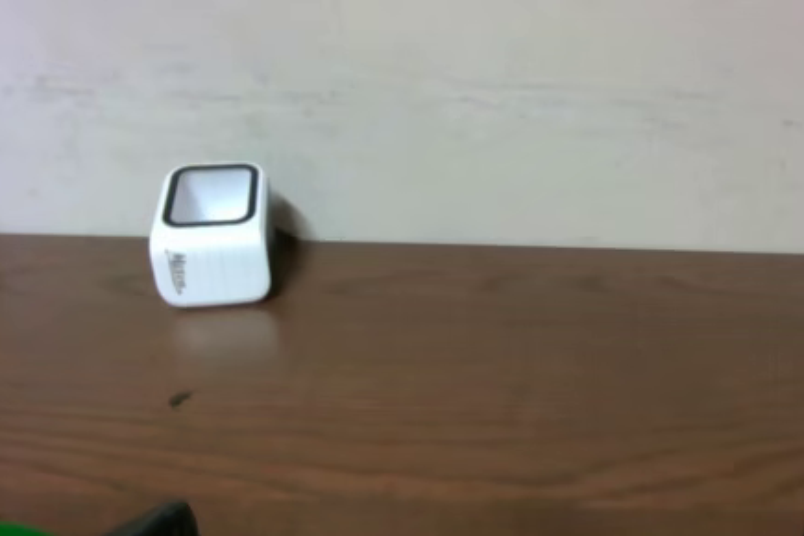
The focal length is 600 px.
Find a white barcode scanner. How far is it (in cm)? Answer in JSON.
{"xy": [211, 224], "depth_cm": 47.6}
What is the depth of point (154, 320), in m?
0.471
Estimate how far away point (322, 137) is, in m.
0.563
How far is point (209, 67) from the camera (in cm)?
53.3
